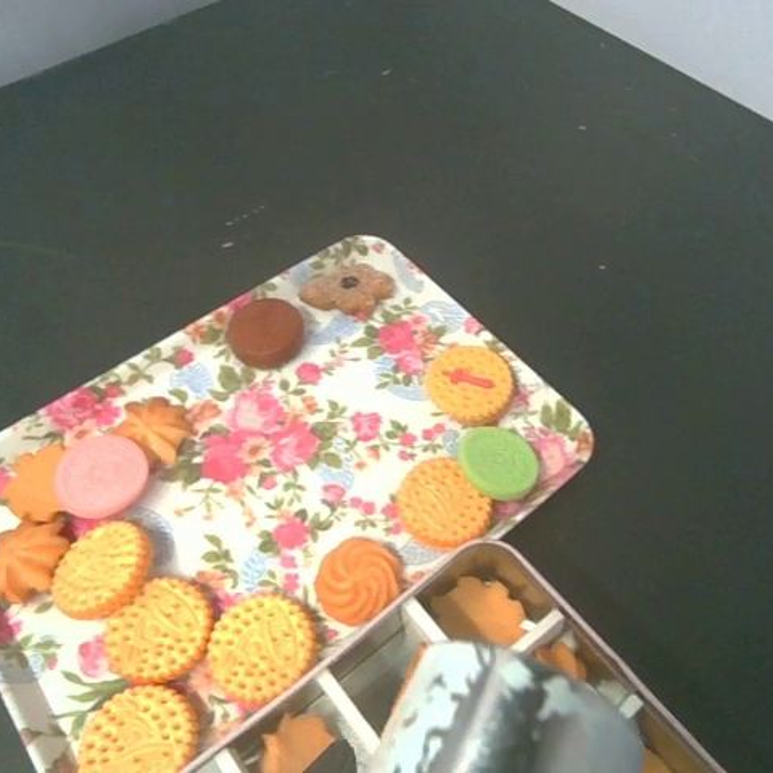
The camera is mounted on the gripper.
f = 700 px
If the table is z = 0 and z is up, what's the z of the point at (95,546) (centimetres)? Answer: 1.7 cm
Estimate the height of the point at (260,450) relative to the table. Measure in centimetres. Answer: 0.0 cm
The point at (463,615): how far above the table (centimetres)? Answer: 1.9 cm
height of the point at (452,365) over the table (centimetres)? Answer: 1.7 cm
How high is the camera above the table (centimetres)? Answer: 33.7 cm
